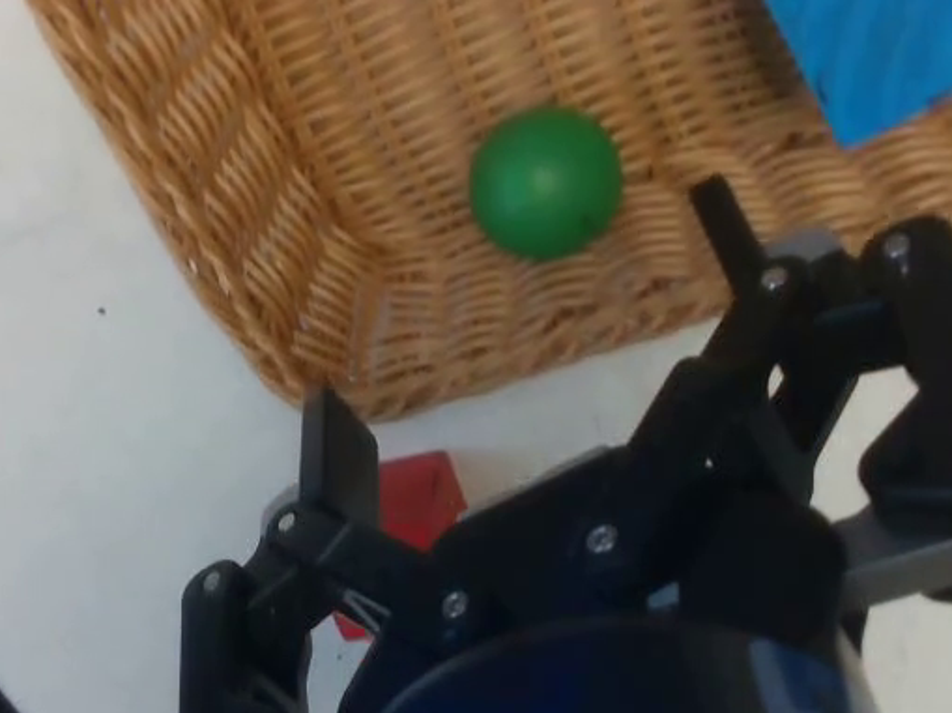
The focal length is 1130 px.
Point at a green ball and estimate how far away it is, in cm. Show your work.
Pixel: (543, 182)
Opposite edges: (546, 105), (546, 261)
Size in pixels = 261 - 105 = 156 px
Actual size ≈ 4.3 cm
Distance = focal length × actual size / size in pixels = 1130 × 4.3 / 156 = 31.1 cm
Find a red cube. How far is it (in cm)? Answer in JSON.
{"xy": [412, 511], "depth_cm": 40.7}
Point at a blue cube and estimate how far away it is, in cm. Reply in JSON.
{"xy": [896, 66], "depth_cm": 26.9}
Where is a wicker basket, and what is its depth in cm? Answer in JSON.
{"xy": [266, 206], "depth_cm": 35.5}
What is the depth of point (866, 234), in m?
0.303
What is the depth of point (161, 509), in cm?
47.6
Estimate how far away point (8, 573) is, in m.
0.513
